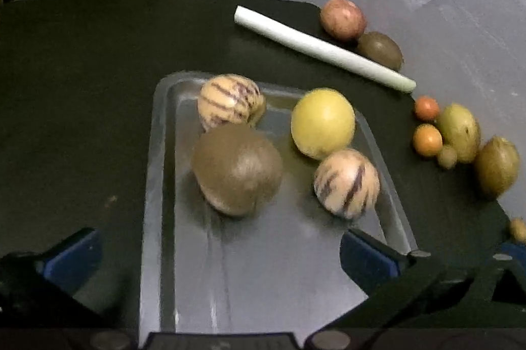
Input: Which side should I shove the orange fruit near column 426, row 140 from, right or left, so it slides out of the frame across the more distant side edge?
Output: right
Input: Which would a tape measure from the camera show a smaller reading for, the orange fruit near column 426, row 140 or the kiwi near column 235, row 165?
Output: the kiwi
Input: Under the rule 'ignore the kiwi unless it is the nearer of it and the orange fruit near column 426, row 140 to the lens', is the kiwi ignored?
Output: no
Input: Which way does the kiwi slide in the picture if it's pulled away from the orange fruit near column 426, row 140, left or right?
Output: left
